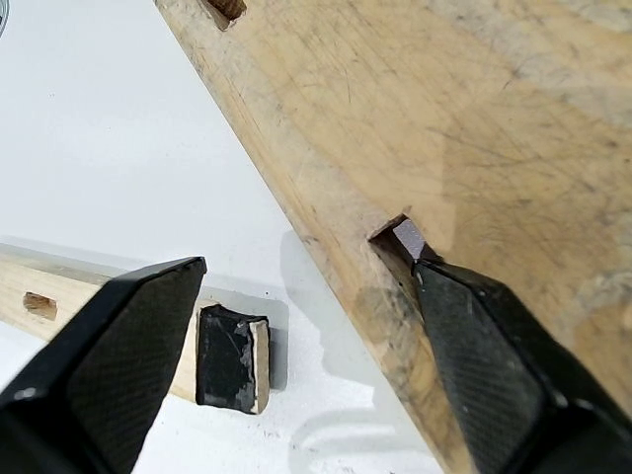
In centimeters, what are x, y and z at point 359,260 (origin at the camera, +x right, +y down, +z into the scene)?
(1.4, 0.2, 9.7)

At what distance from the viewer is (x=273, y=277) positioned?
0.122 metres

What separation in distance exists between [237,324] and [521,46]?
13.1 centimetres

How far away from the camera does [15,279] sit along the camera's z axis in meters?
0.138

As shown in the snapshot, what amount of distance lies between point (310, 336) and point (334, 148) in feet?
0.231

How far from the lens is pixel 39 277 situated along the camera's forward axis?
5.23 inches

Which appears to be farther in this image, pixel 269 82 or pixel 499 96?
pixel 269 82

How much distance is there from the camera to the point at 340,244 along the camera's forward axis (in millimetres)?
100

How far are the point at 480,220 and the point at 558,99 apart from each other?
0.136 ft

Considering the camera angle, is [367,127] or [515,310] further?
[367,127]

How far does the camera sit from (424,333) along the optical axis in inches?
3.46

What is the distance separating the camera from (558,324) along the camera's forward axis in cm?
8.0

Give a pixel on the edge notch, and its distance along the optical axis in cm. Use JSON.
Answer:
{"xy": [400, 237], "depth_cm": 10.1}

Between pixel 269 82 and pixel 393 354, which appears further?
pixel 269 82

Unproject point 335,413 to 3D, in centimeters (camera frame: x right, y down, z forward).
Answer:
(0.7, 5.8, 10.8)

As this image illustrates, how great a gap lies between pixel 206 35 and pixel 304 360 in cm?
14.4

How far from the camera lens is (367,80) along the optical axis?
0.352 ft

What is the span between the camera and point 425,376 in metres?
0.086
